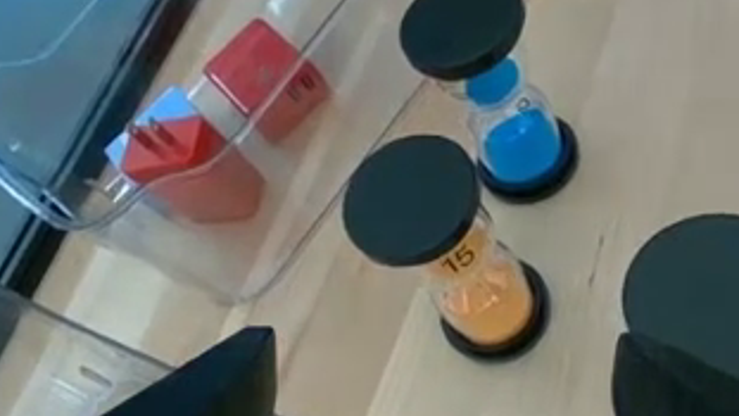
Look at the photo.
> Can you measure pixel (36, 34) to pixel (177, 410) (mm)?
2522 millimetres
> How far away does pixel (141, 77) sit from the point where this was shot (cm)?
Somewhere near 50.4 centimetres.
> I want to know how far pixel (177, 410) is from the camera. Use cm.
Around 7.7 centimetres.
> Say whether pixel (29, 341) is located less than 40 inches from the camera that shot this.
yes
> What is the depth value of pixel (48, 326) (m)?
It's about 0.435 metres away.
